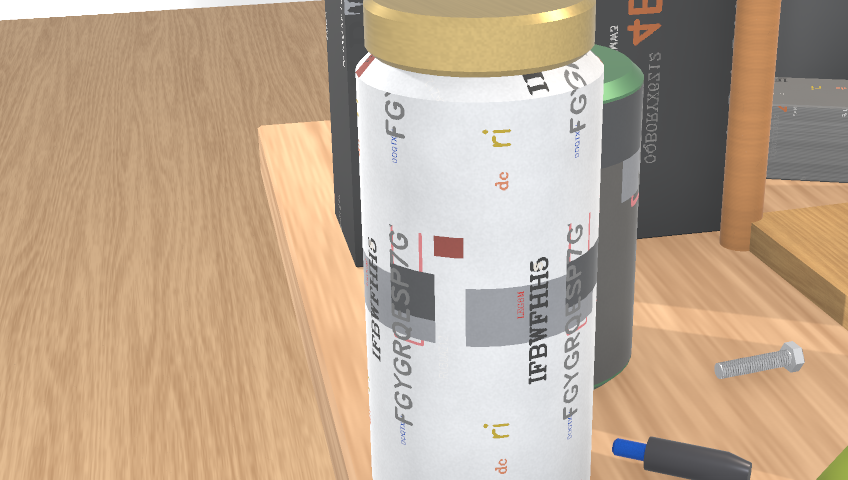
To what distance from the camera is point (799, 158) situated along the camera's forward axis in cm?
64.2

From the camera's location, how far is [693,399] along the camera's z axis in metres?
0.454

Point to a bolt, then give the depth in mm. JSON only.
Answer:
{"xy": [763, 362], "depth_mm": 465}

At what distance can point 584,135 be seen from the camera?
344 mm

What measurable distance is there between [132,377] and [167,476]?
0.330 m

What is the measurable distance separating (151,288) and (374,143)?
232.2 centimetres

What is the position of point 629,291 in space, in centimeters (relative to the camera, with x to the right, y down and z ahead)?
(7.1, 1.8, 45.7)

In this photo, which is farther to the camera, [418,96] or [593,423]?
[593,423]

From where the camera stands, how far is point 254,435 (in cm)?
209.0

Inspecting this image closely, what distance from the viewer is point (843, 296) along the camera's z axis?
49.9cm

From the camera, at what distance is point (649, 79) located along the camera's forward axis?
55.5 cm

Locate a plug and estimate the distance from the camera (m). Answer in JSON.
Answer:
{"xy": [684, 459], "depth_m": 0.404}

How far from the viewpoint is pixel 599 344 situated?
449mm

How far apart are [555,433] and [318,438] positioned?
5.703 ft

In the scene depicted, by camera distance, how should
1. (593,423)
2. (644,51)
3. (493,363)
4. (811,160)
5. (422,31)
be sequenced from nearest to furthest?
1. (422,31)
2. (493,363)
3. (593,423)
4. (644,51)
5. (811,160)

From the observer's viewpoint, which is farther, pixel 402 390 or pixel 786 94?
pixel 786 94

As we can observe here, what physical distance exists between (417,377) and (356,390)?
0.345ft

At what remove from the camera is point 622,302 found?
17.83 inches

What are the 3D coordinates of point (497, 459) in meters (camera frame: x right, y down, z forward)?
(0.020, 0.061, 0.367)
